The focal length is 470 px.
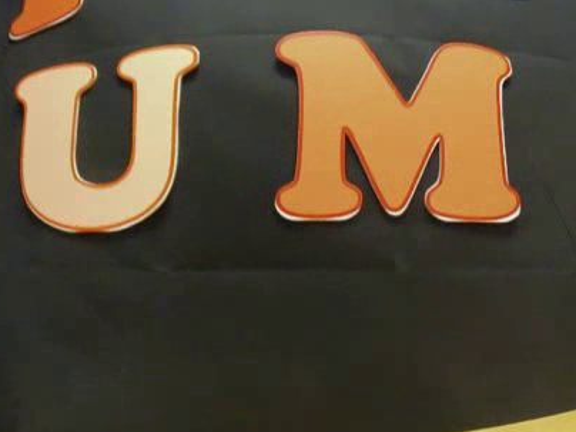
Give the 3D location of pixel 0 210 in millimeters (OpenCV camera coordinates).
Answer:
(-466, -25, 640)

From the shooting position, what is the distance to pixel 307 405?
653 mm

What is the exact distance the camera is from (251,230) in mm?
658

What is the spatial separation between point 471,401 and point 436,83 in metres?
0.598

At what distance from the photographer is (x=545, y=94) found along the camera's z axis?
0.698 meters

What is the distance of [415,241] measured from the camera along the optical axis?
672 millimetres

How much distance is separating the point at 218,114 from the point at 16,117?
1.145 feet

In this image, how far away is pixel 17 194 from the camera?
2.110ft

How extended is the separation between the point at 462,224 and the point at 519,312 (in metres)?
0.203

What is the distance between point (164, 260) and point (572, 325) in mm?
712

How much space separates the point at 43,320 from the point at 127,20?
575 mm

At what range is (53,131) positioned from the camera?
651 mm

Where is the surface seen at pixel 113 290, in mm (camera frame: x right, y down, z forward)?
(-264, 122, 642)

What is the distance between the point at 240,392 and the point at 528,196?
0.591 m

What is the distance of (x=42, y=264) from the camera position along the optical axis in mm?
638

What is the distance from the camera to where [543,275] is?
68.5 cm

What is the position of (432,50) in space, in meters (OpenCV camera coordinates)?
(0.238, -0.320, 0.693)

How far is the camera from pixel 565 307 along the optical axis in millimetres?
686
